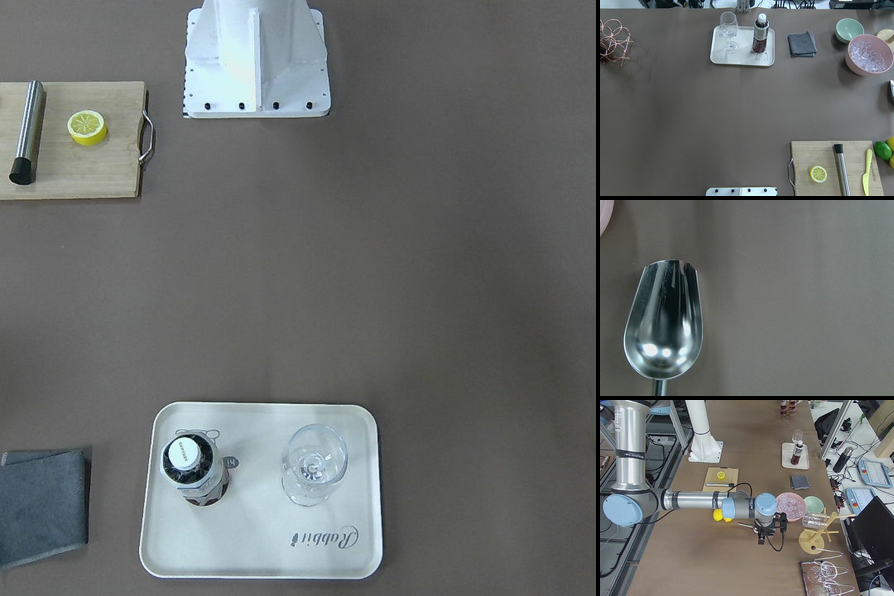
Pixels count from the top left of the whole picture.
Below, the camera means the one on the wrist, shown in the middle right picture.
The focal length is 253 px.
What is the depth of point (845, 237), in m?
0.33
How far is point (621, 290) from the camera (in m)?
0.35
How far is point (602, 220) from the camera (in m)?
0.29
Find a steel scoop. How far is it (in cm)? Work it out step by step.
Location: (664, 325)
Edges: (652, 379), (683, 261)
Size in pixels = sqrt((683 - 652)^2 + (379 - 261)^2) = 122 px
Actual size: about 15.1 cm
Depth = focal length * actual size / size in pixels = 253 * 15.1 / 122 = 31.3 cm
